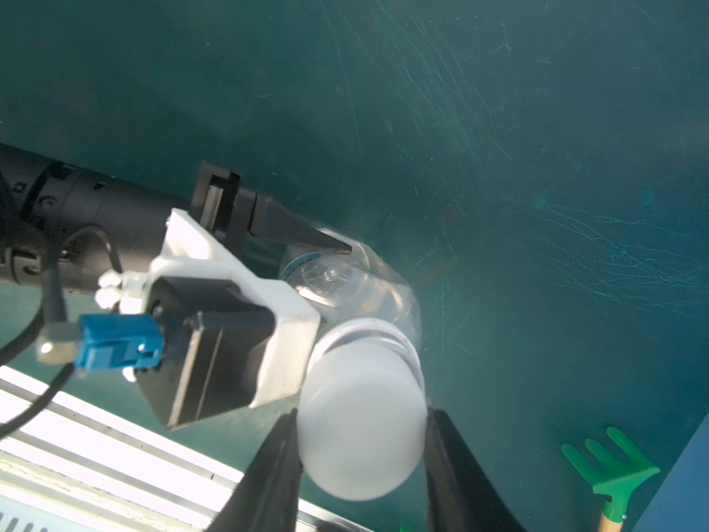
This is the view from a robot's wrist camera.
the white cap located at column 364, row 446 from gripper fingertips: 0.3 in
